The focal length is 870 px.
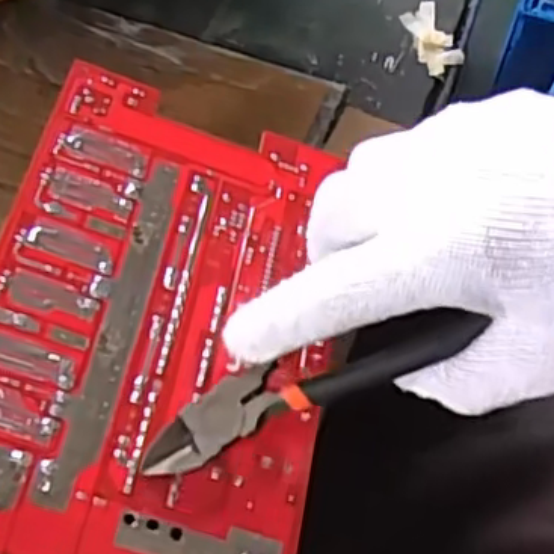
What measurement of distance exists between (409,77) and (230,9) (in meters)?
0.104

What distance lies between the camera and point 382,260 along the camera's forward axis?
0.852ft

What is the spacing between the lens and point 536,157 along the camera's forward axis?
0.832ft

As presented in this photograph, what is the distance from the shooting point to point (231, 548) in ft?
0.961

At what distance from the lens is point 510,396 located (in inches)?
11.02

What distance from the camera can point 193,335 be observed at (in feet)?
1.048

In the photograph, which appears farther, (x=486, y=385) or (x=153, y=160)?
(x=153, y=160)

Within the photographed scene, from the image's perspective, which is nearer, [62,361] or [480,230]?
[480,230]

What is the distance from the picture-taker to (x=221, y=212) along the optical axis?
344 millimetres

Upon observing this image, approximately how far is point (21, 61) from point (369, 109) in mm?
180

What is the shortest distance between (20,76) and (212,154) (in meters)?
0.141

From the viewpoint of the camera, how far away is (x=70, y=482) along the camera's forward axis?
0.283 meters

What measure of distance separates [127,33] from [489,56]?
118.4 cm

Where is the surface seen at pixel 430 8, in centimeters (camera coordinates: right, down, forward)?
(8.4, -14.8, 47.3)

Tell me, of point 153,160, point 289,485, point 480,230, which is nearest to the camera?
point 480,230

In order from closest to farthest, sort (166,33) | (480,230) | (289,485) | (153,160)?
1. (480,230)
2. (289,485)
3. (153,160)
4. (166,33)

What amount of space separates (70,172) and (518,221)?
0.169 metres

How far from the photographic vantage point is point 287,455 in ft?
1.026

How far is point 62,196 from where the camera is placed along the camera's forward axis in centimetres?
32.2

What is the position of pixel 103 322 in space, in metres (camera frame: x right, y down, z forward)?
(-0.062, 0.016, 0.308)

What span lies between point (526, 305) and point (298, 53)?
0.241 m

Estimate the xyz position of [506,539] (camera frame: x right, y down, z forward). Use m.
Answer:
(0.116, 0.132, 0.469)

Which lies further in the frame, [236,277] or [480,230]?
[236,277]
